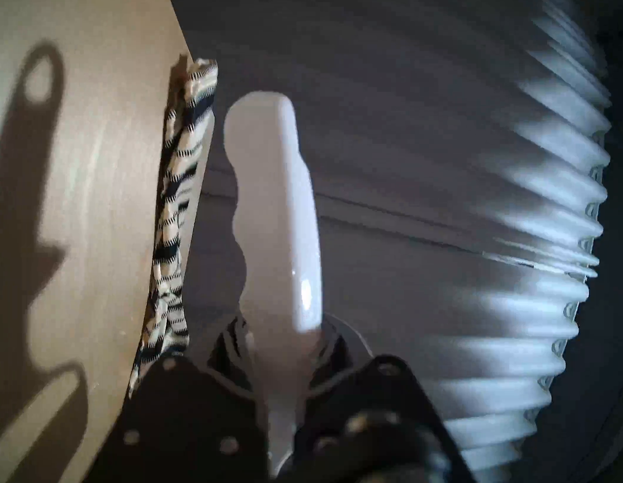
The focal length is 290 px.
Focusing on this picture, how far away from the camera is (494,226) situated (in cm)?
126.7

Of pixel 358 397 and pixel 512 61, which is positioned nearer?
pixel 358 397

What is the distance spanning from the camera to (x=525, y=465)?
156.2 centimetres

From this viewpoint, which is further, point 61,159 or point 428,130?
point 428,130

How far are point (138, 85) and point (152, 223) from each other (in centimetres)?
11.4

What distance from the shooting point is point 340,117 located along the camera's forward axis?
1.009 meters

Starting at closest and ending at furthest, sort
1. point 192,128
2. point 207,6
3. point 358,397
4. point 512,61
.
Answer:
point 358,397
point 192,128
point 207,6
point 512,61

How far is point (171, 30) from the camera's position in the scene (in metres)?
0.155

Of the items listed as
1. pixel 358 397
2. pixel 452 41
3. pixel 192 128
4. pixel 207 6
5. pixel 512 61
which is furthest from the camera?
pixel 512 61

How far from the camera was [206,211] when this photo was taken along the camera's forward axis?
0.968m

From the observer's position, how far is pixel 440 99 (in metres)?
1.096

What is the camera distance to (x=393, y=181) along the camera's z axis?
3.618ft

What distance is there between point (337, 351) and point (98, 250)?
0.129 m

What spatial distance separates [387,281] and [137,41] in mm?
1172

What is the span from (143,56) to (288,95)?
0.918 meters

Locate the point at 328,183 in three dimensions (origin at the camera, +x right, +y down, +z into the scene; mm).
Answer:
(64, -211, 1042)

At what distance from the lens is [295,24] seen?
0.911 m

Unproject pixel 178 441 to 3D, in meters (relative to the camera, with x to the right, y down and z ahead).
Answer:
(-0.027, 0.043, 0.054)

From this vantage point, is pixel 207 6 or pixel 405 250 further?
pixel 405 250

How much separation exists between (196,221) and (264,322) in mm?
963

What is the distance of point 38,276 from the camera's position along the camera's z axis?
8.6cm

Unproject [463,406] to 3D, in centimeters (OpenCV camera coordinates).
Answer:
(80.4, 87.0, 143.9)

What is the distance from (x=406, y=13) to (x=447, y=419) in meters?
1.899
